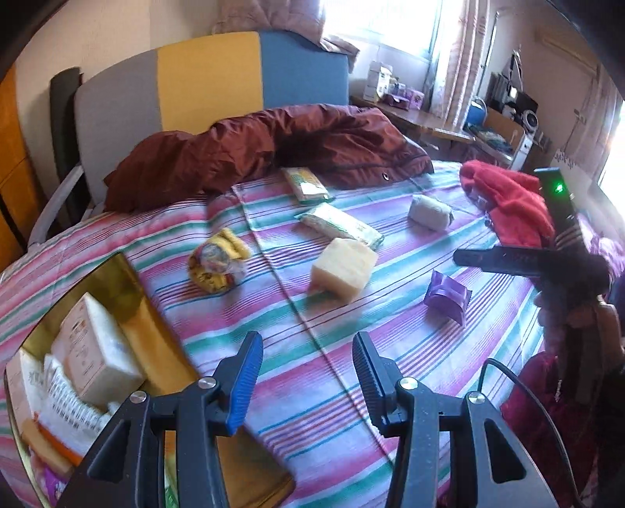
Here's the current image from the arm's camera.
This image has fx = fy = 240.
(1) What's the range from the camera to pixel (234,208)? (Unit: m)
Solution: Around 0.329 meters.
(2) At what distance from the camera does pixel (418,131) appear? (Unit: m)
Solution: I'd say 0.776 meters.
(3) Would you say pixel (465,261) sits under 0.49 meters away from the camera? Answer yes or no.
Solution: Yes.
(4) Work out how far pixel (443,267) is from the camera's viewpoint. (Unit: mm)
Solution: Maybe 301 millimeters.
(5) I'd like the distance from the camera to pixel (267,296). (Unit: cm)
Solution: 24.1 centimeters, roughly.
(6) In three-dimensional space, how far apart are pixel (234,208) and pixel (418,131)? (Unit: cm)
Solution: They're about 86.4 centimeters apart.
